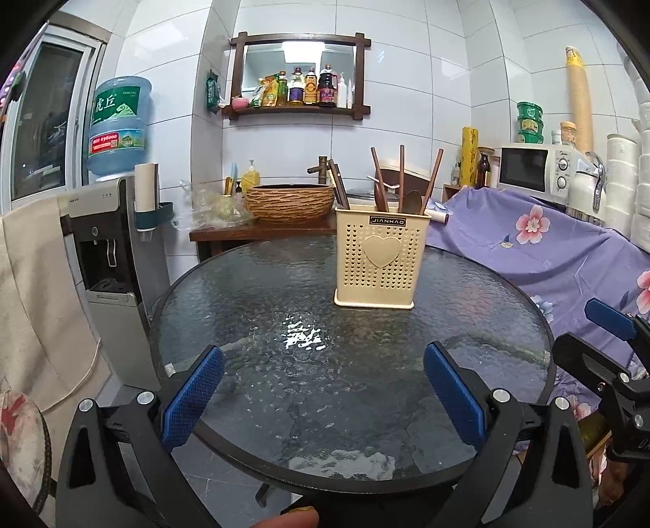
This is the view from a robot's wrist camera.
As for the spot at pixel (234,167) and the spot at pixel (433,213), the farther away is the spot at pixel (234,167).
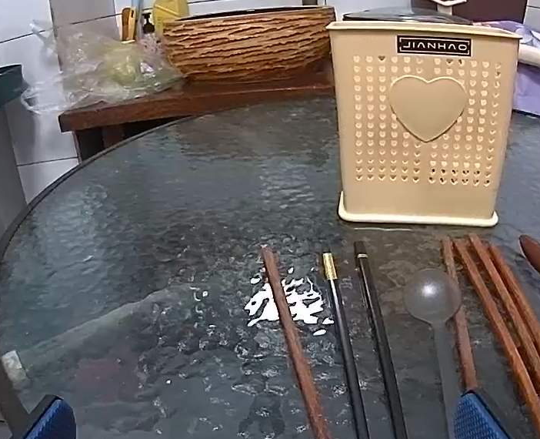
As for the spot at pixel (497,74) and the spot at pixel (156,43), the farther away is the spot at pixel (156,43).
